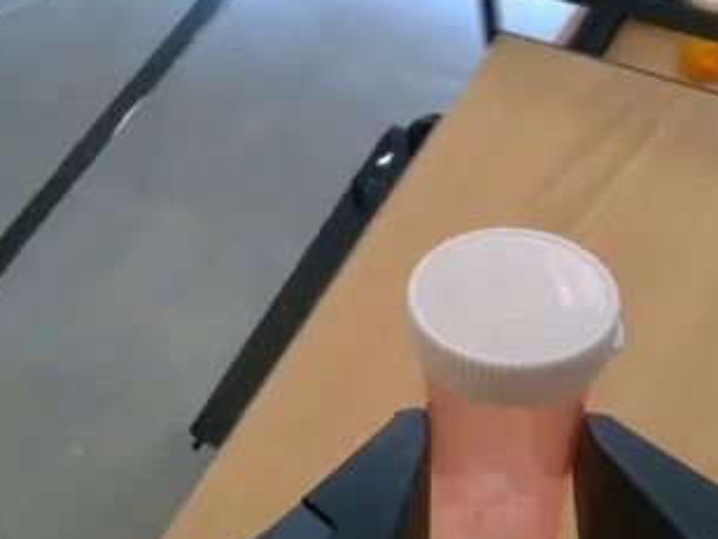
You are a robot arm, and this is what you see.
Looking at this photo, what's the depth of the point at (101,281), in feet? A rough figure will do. 5 ft
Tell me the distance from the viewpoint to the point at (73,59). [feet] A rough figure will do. 6 ft
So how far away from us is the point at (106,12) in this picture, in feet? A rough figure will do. 7 ft
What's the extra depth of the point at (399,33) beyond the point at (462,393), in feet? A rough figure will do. 5 ft
